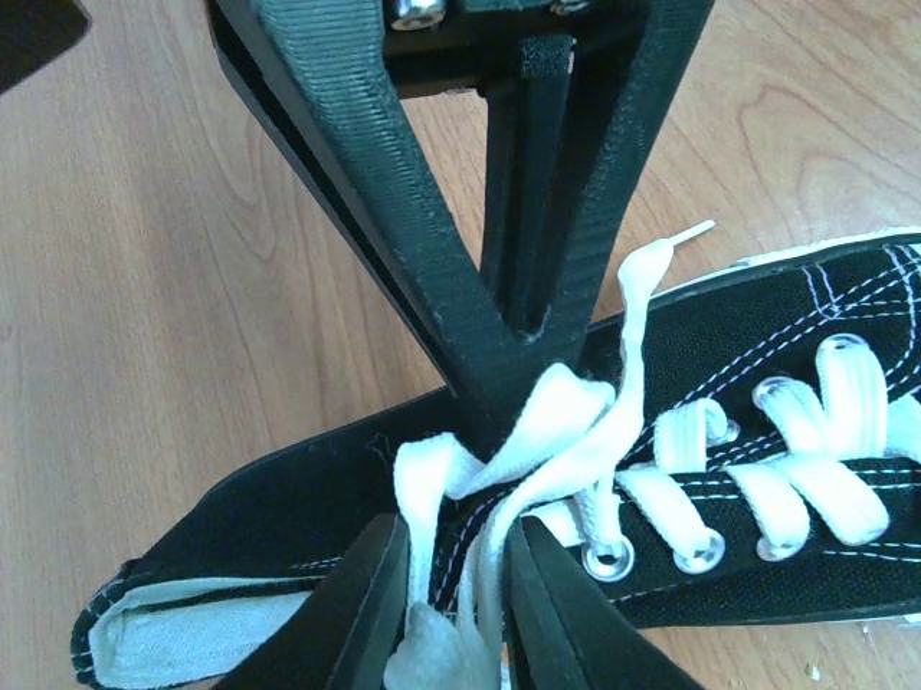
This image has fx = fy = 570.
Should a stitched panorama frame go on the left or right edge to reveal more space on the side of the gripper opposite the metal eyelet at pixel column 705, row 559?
Left.

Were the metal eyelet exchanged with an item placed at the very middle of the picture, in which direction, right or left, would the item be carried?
Right.

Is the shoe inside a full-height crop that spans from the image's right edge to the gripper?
Yes.

